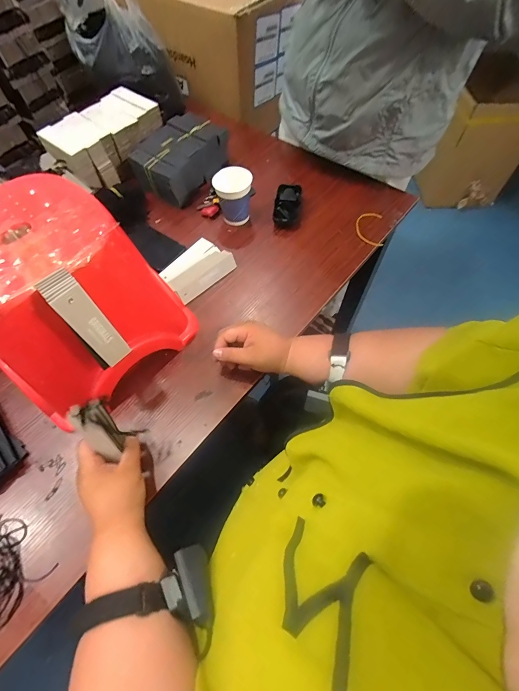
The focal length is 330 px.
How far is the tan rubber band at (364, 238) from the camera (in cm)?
68.0
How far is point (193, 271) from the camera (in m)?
0.60
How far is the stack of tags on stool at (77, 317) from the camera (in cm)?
36.8
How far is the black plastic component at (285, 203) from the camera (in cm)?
69.3
